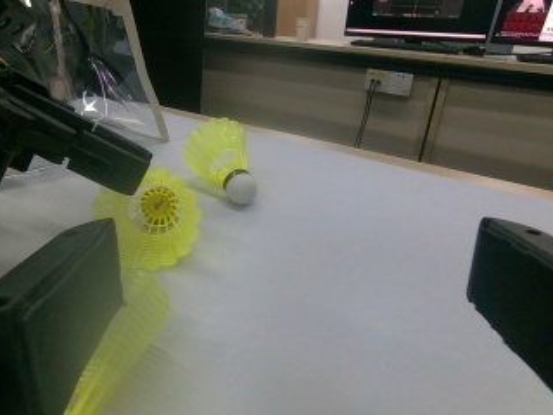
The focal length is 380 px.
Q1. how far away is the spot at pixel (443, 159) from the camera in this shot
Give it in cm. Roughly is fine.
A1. In camera coordinates, the spot at pixel (443, 159) has a depth of 145 cm.

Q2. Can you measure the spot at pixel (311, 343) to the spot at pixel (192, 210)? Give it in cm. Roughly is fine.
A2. The spot at pixel (311, 343) and the spot at pixel (192, 210) are 12 cm apart.

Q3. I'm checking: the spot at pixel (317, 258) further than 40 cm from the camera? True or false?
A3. false

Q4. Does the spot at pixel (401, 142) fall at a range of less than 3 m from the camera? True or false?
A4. true

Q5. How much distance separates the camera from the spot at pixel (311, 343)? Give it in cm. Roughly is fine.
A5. The depth of the spot at pixel (311, 343) is 19 cm.

